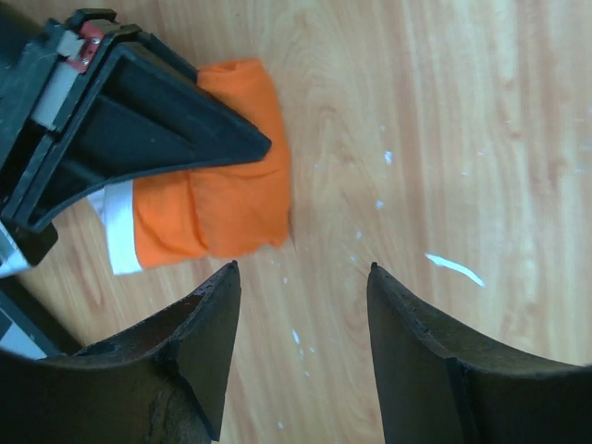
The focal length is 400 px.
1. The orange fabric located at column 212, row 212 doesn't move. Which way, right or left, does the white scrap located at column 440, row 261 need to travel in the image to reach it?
Left.
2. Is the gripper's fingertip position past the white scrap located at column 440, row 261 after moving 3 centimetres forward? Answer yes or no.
No.
